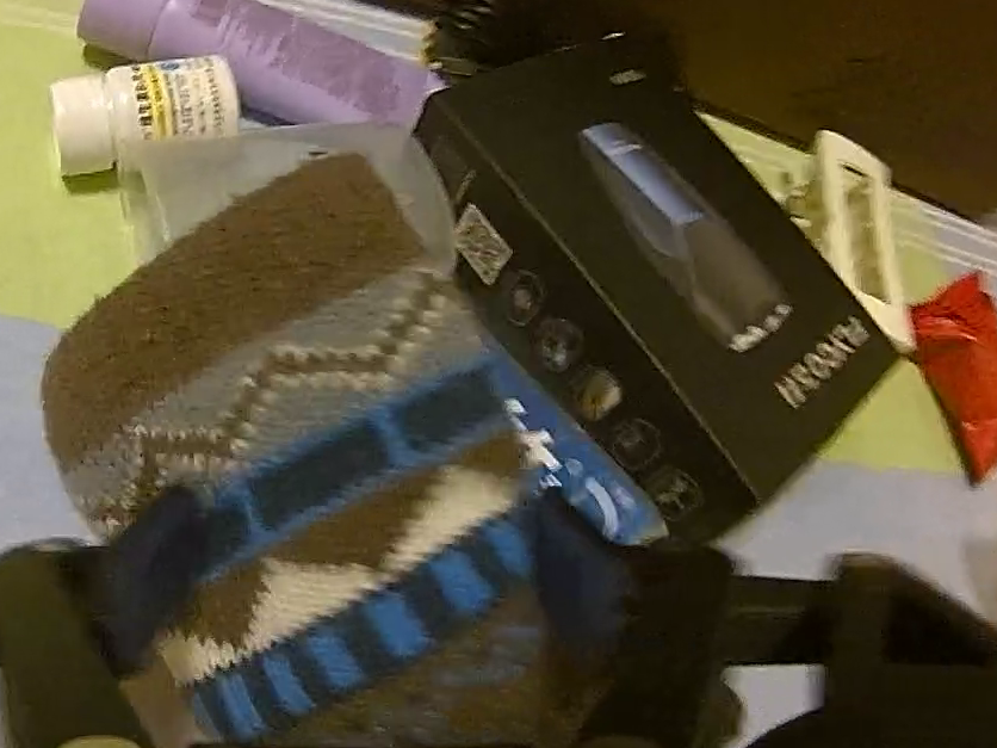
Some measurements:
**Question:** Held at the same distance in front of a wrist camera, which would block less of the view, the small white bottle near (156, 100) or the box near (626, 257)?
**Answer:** the small white bottle

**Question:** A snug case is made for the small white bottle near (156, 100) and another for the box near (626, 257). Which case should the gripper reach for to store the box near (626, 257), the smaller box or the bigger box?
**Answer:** the bigger box

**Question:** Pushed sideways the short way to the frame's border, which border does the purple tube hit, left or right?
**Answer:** left

